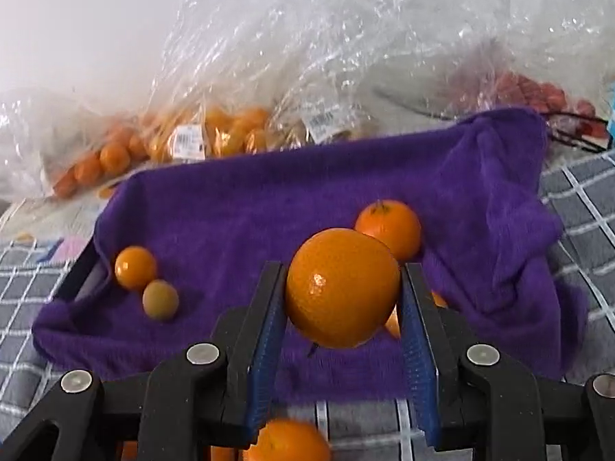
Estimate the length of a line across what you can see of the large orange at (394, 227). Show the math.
True size ≈ 4.1 cm
Endpoints: (367, 207), (420, 245)
Size in the image = √((420 - 367)² + (245 - 207)²) = 65 px
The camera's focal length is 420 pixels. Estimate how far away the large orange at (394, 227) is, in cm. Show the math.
Distance = focal length × true size / size in the image = 420 × 4.1 / 65 = 26.5 cm
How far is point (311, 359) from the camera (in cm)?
18.9
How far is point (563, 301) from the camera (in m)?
0.206
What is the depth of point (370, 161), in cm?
35.5
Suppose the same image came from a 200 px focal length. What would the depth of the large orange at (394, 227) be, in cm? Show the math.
Distance = focal length × true size / size in the image = 200 × 4.1 / 65 = 12.6 cm
